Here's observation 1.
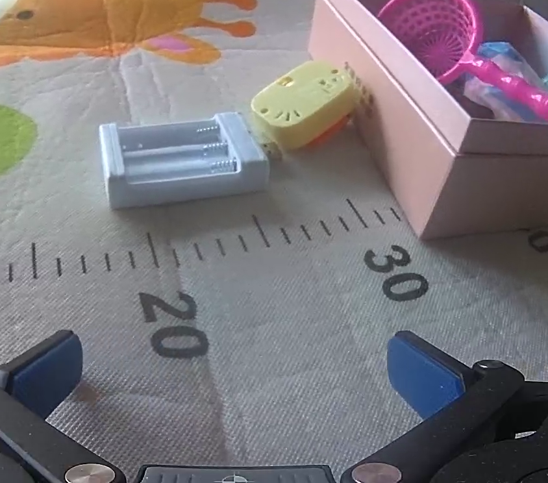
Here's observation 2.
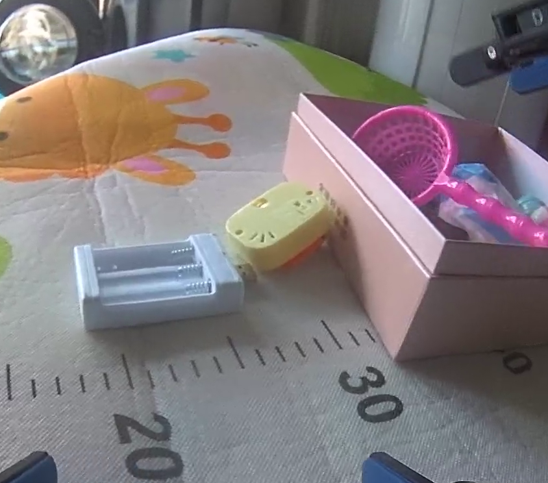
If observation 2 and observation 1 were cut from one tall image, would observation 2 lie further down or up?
Up.

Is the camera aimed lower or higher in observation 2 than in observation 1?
Higher.

